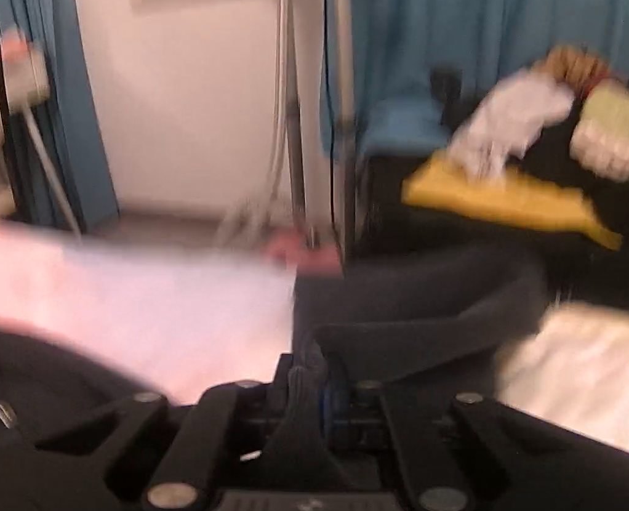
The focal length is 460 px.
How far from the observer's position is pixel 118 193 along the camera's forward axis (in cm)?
163.5

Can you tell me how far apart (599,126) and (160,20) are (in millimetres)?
1253

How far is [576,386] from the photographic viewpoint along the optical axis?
24.0cm

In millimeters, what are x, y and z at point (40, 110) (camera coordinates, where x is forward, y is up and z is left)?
(1370, 521, 979)

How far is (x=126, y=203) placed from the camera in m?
1.652

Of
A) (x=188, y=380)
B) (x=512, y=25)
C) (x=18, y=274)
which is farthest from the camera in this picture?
(x=512, y=25)

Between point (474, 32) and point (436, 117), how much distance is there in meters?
0.250

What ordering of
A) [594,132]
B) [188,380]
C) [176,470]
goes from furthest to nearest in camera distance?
[594,132] > [188,380] > [176,470]

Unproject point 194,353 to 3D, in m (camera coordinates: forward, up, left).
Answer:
(0.292, -0.065, 0.079)

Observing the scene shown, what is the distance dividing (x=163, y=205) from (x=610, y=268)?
142.8 centimetres

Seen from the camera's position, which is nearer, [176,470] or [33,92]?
[176,470]

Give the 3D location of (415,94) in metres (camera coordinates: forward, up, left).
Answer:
(1.141, 0.426, -0.266)

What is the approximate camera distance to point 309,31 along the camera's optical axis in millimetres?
1061

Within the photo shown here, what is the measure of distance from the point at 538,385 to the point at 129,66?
4.983 feet

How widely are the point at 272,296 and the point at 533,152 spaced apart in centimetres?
62.8

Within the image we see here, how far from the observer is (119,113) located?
4.765 feet

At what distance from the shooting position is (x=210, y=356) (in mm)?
289

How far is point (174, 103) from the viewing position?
4.533ft

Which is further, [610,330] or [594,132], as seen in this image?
[594,132]

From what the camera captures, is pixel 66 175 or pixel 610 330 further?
pixel 66 175

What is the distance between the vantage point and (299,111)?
105.8cm

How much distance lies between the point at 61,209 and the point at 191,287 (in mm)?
1452

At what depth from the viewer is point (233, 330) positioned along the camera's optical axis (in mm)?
311
